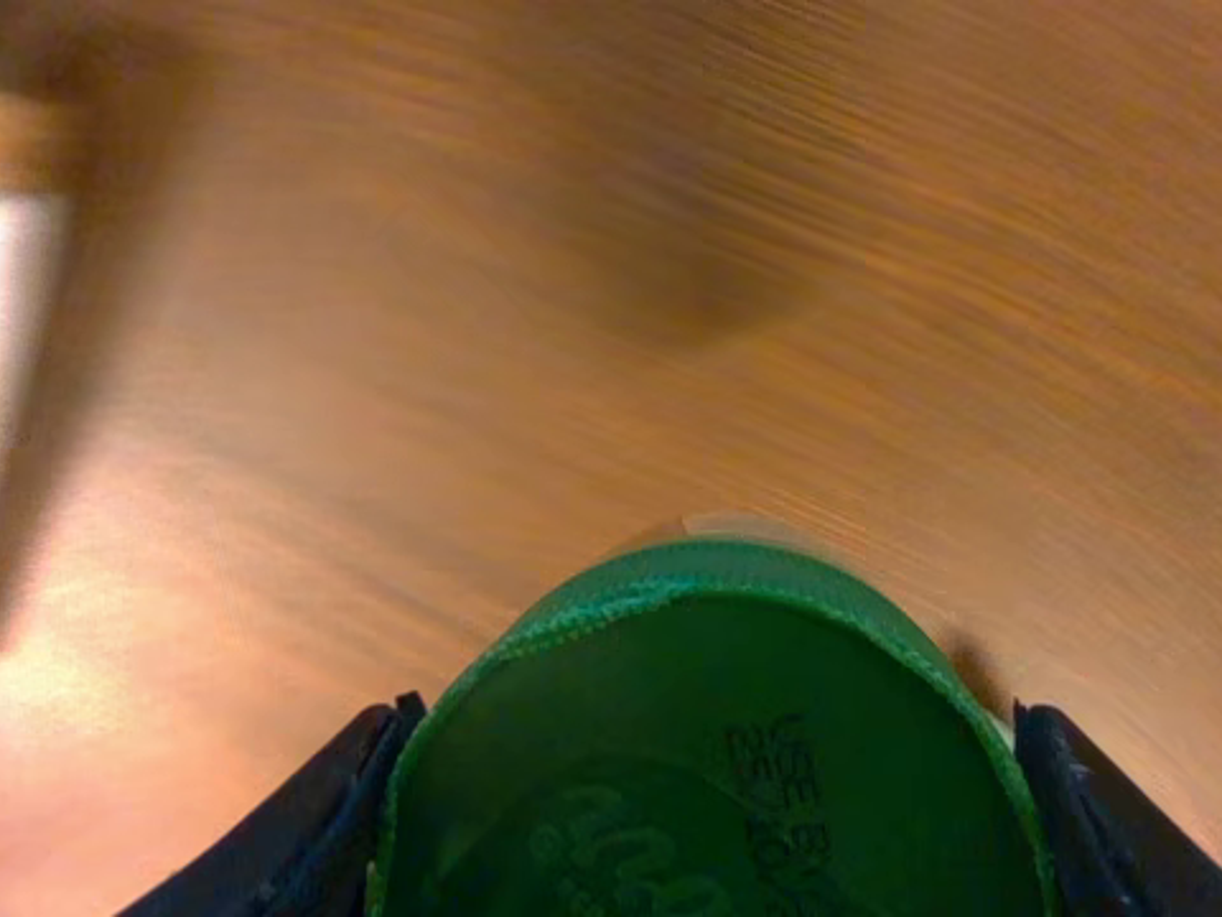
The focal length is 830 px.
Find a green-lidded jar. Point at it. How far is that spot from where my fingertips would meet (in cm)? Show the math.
Where the fingertips would meet: pixel (693, 759), depth ≈ 9.5 cm
Green-lidded jar: pixel (711, 750), depth ≈ 7.3 cm
Forward = object depth - fingertip depth = 7.3 - 9.5 = -2.2 cm
Right of the fingertips ≈ 0.2 cm
Down from the fingertips ≈ -0.9 cm
Distance = √(forward² + right² + down²) = √((-2.2)² + 0.2² + (-0.9)²) = 2.4 cm
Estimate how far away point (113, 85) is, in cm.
26.7
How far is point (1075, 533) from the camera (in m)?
0.234
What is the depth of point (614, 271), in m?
0.247
